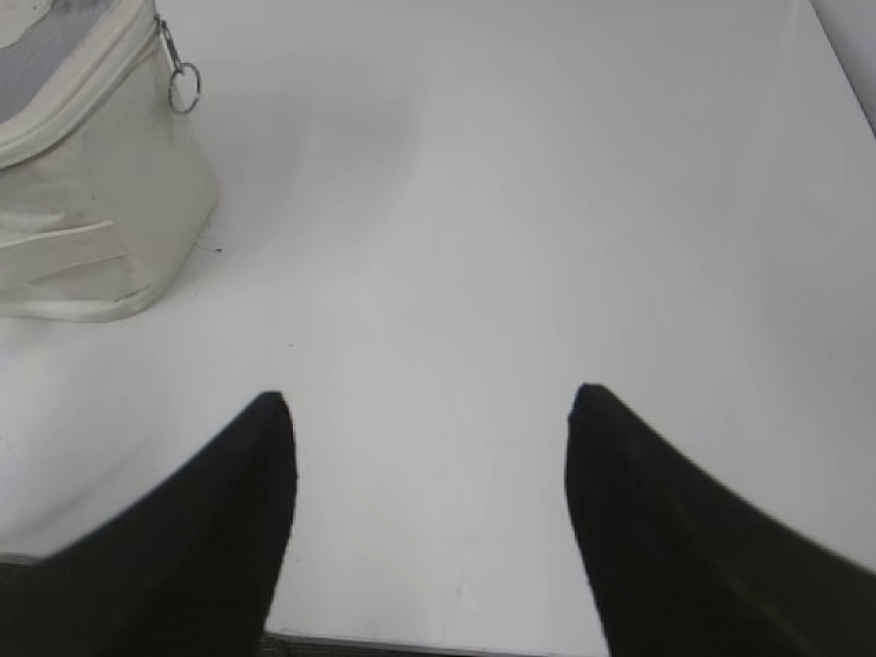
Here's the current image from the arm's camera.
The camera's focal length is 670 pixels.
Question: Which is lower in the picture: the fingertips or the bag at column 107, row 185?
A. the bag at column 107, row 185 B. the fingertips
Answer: B.

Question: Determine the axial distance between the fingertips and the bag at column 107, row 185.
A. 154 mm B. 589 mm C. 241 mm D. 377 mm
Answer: C.

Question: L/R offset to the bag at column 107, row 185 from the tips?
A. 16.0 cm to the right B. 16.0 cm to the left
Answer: B.

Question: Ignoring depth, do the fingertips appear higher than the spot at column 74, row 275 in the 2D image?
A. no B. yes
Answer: A.

